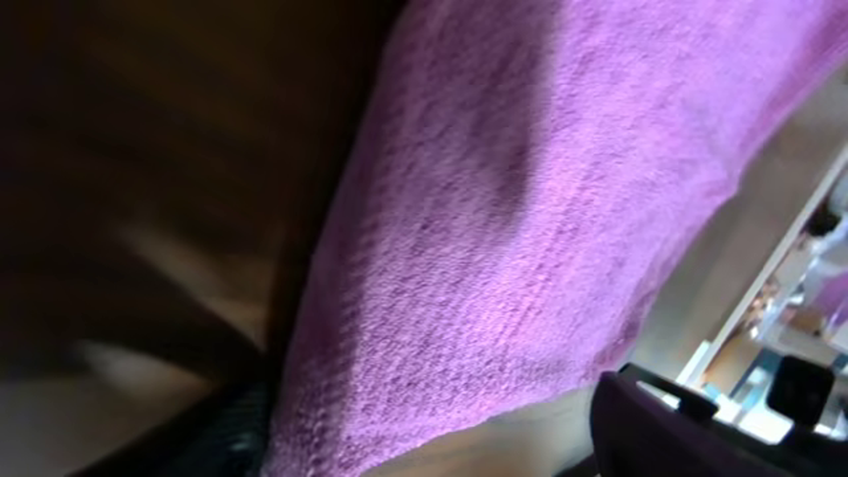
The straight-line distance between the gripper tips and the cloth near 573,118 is 8.5 centimetres.
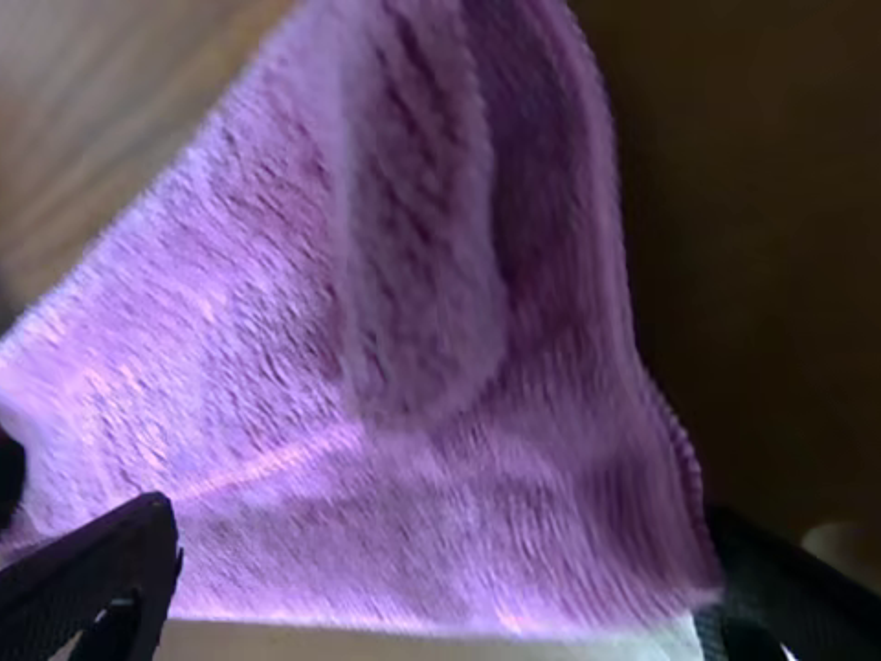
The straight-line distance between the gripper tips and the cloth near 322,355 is 4.9 centimetres.
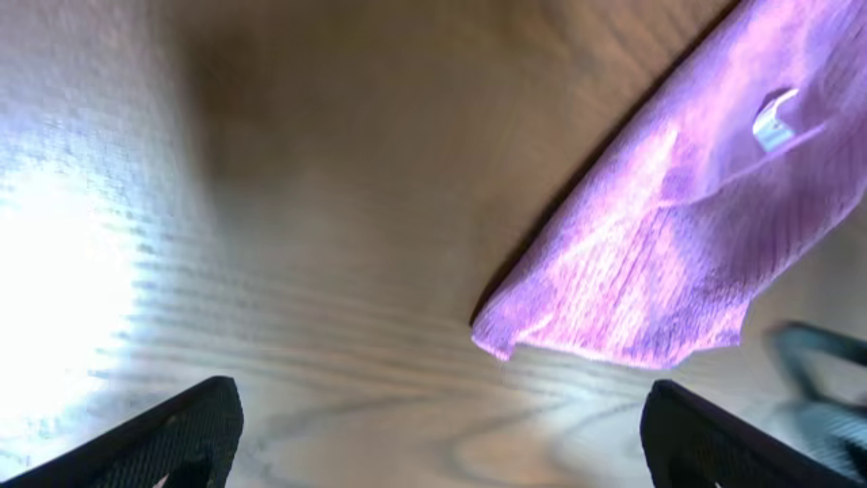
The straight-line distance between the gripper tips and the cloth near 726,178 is 27.2 centimetres.
